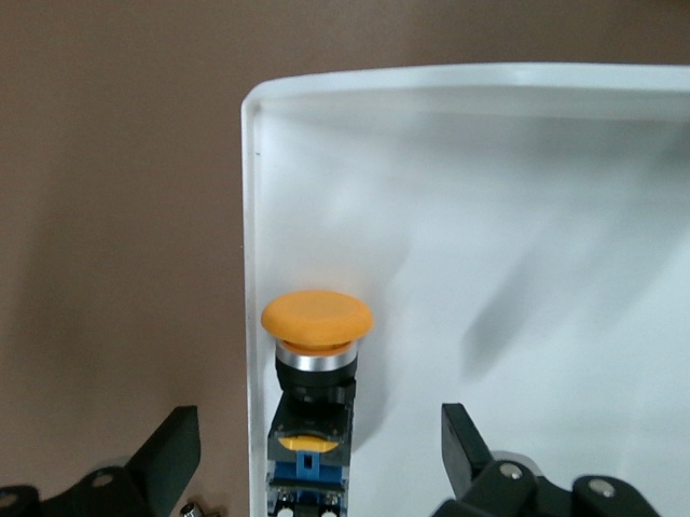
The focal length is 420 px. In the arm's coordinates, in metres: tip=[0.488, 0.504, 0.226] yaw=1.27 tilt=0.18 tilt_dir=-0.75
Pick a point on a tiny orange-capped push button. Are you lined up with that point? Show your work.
Tiny orange-capped push button: at (317, 372)
Spot straight below the gripper: (320, 411)
Offset right in the image ≈ 0.001 m
Offset up in the image ≈ 0.026 m
Image right, in the arm's axes = (cos(yaw), sin(yaw)) = (cos(1.27), sin(1.27)) = (0.296, 0.955)
Image up, in the arm's axes = (-sin(yaw), cos(yaw)) = (-0.955, 0.296)
Move = offset right * image right + offset up * image up = 0.001 * (0.296, 0.955) + 0.026 * (-0.955, 0.296) = (-0.025, 0.009) m
Goal = tip + move = (0.488, 0.504) + (-0.025, 0.009) = (0.463, 0.513) m
Length of the move = sqrt((-0.025)^2 + 0.009^2) = 0.027 m
Lined up (within 0.02 m)? 0.027 >= 0.02, so no
